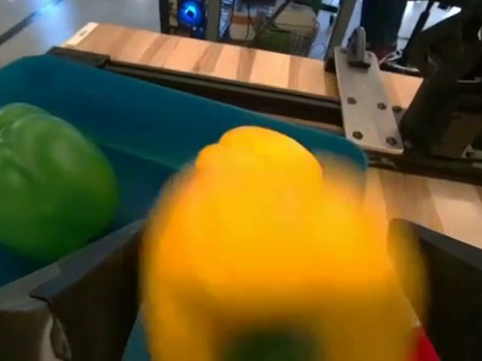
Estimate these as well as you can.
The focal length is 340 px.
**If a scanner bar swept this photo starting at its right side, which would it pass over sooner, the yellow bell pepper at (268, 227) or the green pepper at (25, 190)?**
the yellow bell pepper

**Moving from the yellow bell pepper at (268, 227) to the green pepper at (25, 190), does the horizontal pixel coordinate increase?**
no

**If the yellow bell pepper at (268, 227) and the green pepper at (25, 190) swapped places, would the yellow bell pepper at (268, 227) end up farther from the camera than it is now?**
yes

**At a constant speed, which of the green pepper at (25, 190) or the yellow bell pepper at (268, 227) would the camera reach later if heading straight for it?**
the green pepper

